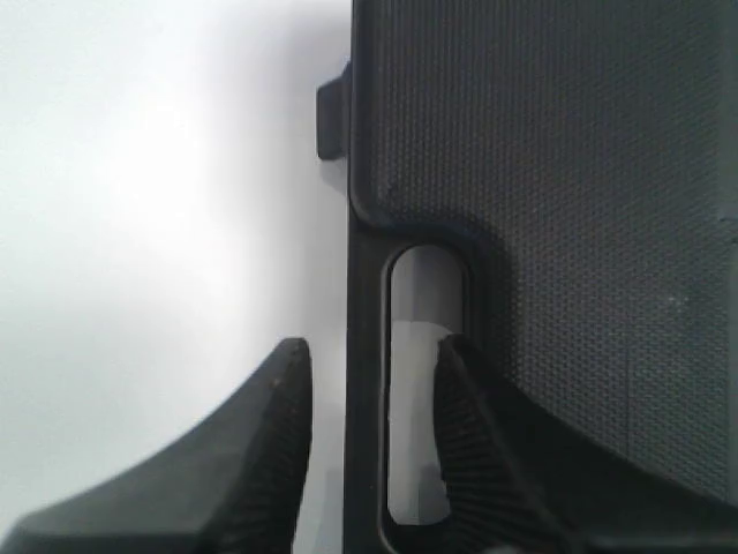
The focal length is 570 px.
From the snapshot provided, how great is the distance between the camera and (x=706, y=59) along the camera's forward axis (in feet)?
0.503

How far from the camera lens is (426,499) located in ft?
0.679

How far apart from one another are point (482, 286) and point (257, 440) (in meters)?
0.091

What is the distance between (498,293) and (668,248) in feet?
0.151

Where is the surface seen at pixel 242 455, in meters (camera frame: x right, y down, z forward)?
(-0.016, 0.026, 0.072)

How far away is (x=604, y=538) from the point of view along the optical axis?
5.1cm

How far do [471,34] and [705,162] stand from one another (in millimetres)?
71

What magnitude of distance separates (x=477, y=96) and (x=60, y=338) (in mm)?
176

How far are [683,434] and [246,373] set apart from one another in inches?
5.66

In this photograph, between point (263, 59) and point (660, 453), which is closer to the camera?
point (660, 453)

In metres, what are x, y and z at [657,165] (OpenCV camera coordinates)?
(0.078, -0.023, 0.154)

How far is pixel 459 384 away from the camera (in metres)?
0.100

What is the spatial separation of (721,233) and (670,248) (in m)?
0.014

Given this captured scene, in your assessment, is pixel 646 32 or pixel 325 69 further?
pixel 325 69

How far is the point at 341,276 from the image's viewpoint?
0.701 feet

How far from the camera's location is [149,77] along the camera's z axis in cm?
21.7

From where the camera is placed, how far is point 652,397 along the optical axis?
15.0 centimetres

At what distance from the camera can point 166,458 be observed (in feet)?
0.236

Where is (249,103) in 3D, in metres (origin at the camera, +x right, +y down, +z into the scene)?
(-0.045, -0.056, 0.216)

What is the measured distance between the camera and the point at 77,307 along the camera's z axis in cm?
21.7

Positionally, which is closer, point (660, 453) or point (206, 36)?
point (660, 453)
